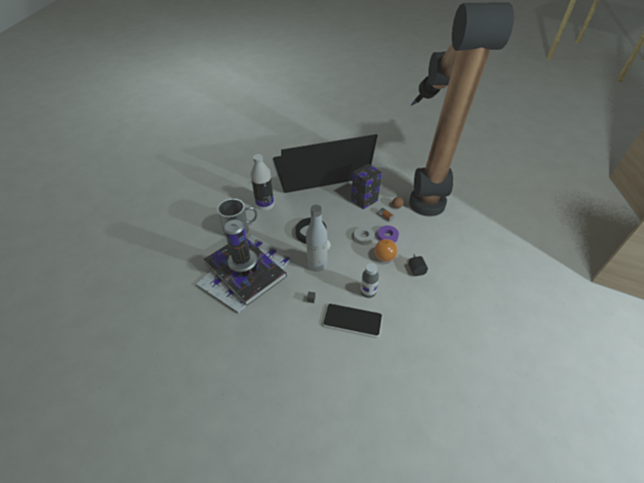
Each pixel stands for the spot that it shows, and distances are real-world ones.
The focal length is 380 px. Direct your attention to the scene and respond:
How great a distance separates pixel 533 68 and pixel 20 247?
2.52 meters

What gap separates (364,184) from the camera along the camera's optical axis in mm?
1270

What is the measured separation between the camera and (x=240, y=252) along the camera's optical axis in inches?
41.48

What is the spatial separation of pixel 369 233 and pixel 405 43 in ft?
5.60

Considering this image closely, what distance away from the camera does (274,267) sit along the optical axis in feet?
3.72

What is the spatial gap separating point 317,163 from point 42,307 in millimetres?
929

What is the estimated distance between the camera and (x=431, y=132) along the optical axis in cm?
168.5

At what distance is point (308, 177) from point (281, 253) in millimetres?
330

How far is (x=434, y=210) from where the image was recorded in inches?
51.07

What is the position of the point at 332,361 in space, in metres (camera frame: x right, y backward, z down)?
(0.027, -0.963, 0.303)

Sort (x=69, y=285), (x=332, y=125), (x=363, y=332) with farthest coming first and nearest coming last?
(x=332, y=125)
(x=69, y=285)
(x=363, y=332)

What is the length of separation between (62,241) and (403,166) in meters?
1.24

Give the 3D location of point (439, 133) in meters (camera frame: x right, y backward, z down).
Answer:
(0.339, -1.110, -0.314)

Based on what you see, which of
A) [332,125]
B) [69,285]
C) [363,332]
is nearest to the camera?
[363,332]

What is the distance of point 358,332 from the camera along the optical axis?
1.01m

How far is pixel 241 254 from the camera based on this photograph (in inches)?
41.78

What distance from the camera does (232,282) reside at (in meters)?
1.10

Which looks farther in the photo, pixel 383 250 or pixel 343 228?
pixel 343 228

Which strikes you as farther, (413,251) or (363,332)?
(413,251)

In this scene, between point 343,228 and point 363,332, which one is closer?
point 363,332

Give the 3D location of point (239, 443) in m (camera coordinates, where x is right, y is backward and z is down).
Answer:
(-0.180, -0.837, 0.441)

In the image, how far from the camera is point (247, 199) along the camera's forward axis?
1.39 metres

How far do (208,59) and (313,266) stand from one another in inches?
66.56
